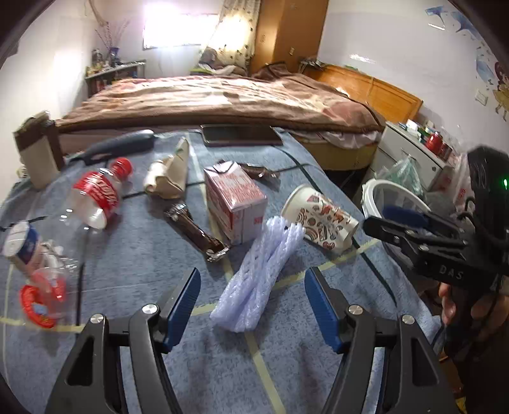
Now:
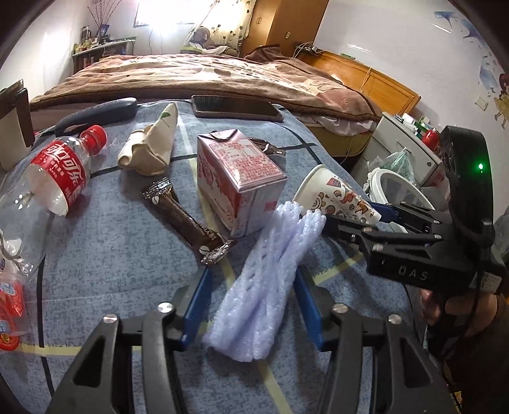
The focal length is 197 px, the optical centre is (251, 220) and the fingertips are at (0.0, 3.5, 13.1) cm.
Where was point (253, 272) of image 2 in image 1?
[248, 268]
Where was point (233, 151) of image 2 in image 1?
[229, 181]
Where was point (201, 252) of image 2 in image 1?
[207, 254]
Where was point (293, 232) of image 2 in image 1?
[279, 240]
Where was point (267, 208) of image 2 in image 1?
[256, 222]
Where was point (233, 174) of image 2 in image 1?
[228, 199]
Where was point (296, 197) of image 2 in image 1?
[283, 212]
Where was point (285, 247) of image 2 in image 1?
[272, 251]
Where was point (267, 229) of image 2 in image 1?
[259, 238]
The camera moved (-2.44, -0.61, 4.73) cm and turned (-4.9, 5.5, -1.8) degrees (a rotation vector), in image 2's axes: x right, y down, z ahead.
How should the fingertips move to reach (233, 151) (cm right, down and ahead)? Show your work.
In image 1: (229, 181)
Lens distortion: small
With the camera's turn undone = (229, 181) rotated by (4.9, -5.5, 1.8) degrees = (210, 161)
Shift in x = 210 - 233 = -23 px
Pixels from centre = 210 - 251 = -41 px
Depth = (focal length * move right - pixels from centre * move ahead) / shift = (197 * (-2.44) - (-41) * 4.73) / (-23) = (-480.68 - (-193.93)) / (-23) = -286.75 / (-23) = 12.5 cm
Right of the camera: about -1.2 cm
Down from the camera: about -4.6 cm
Offset = (right, down, depth) - fingertips = (-1.2, -4.6, 12.5) - (0.0, 3.5, 13.1) = (-1.2, -8.1, -0.6) cm
Is that point where the fingertips would close? no
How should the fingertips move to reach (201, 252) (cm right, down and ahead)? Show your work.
In image 1: (207, 254)
Lens distortion: small
With the camera's turn undone = (207, 254) rotated by (4.9, -5.5, 1.8) degrees = (186, 236)
Shift in y = 236 - 252 = -16 px
Pixels from centre = 236 - 220 = 16 px
Depth = (focal length * move down - pixels from centre * move ahead) / shift = (197 * (-0.61) - 16 * 4.73) / (-16) = (-120.17 - 75.68) / (-16) = -195.85 / (-16) = 12.2 cm
Right of the camera = (x - centre x) * depth / focal length = (201 - 251) * 12.2 / 197 = -3.1 cm
Down from the camera = (y - centre y) * depth / focal length = (252 - 220) * 12.2 / 197 = 2.0 cm
Offset = (right, down, depth) - fingertips = (-3.1, 2.0, 12.2) - (0.0, 3.5, 13.1) = (-3.1, -1.5, -0.9) cm
Is that point where the fingertips would close? maybe
